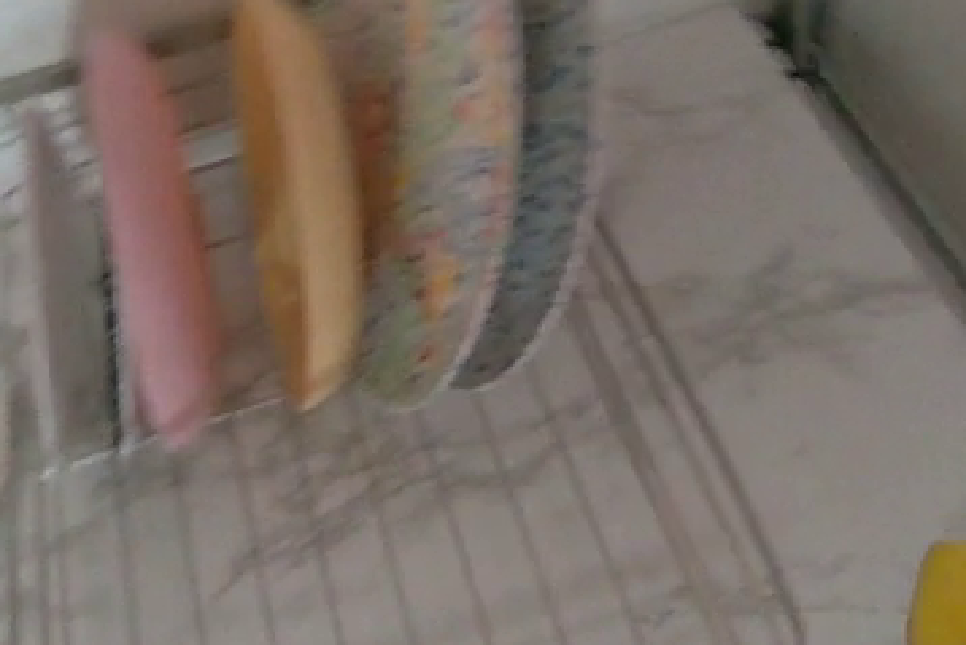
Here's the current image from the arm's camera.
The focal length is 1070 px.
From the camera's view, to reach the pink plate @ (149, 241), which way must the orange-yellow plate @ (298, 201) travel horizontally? Left
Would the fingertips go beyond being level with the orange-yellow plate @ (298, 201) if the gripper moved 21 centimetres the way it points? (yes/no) No
